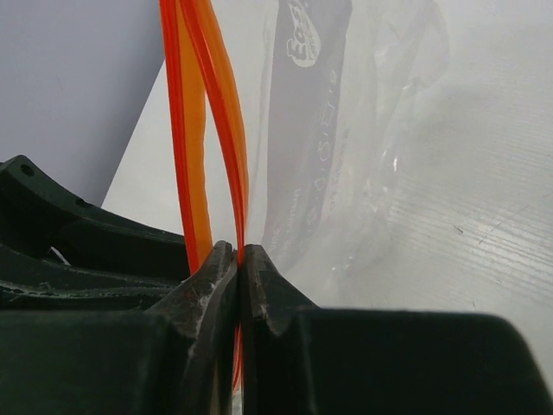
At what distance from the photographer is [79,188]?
62.0cm

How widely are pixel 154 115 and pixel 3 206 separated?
44.5 cm

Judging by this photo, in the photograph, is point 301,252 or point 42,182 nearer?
point 42,182

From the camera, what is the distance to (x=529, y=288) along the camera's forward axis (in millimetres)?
301

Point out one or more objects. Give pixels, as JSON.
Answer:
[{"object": "clear crinkly zip-top bag", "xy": [365, 156]}, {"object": "red-orange zipper strip", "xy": [223, 130]}]

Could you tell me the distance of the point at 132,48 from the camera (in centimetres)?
59.7

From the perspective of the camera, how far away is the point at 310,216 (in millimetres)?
382

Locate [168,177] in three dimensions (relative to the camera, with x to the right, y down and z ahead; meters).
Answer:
(-0.159, -0.044, 0.540)

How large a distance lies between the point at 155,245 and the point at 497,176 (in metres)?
0.286

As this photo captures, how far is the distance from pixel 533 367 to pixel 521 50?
388mm

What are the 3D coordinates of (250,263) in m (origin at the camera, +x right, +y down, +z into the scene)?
(-0.008, 0.017, 0.115)

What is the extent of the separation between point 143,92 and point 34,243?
1.691 ft

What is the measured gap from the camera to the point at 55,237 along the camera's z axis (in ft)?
0.611

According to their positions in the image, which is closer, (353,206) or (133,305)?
(133,305)

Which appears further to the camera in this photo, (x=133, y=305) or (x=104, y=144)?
(x=104, y=144)

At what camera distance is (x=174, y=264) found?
0.663 ft

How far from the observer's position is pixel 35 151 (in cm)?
54.6

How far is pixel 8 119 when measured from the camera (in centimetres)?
50.2
